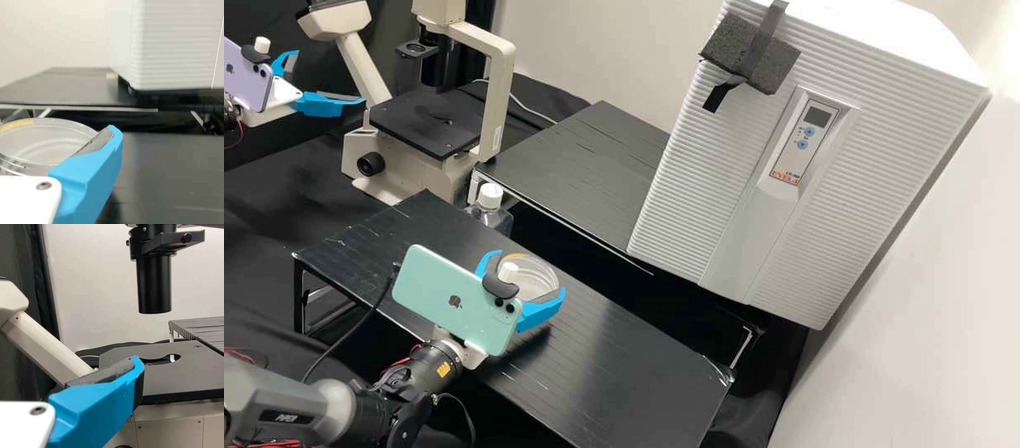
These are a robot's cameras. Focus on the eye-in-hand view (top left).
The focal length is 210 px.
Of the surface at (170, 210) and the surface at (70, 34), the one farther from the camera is the surface at (70, 34).
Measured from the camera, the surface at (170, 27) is 29.9 centimeters away.
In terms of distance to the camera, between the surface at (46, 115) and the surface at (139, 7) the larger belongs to the surface at (46, 115).
